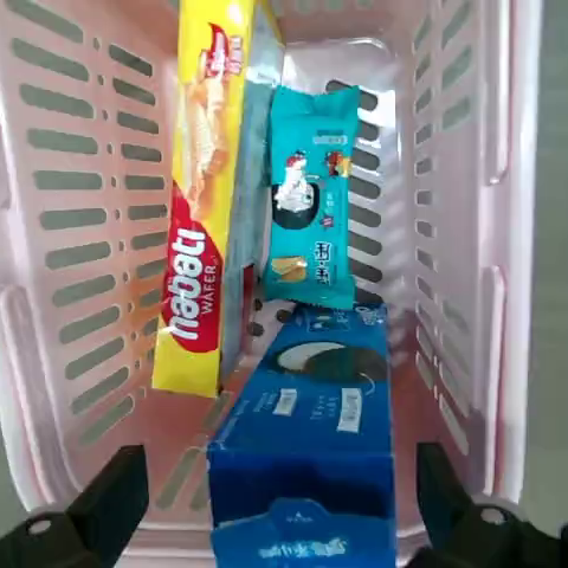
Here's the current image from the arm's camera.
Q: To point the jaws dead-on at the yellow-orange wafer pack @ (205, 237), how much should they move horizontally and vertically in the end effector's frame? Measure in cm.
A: Left by 4.1 centimetres, up by 7.0 centimetres.
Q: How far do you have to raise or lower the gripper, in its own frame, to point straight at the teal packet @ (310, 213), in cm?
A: Up by 8.3 centimetres.
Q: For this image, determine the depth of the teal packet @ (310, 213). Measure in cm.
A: 26.5 centimetres.
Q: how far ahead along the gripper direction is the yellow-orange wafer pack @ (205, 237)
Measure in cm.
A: 6.4 centimetres.
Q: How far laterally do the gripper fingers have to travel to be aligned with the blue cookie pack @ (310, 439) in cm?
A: Right by 0.8 centimetres.
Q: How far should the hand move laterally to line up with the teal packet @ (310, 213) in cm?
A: Right by 0.7 centimetres.
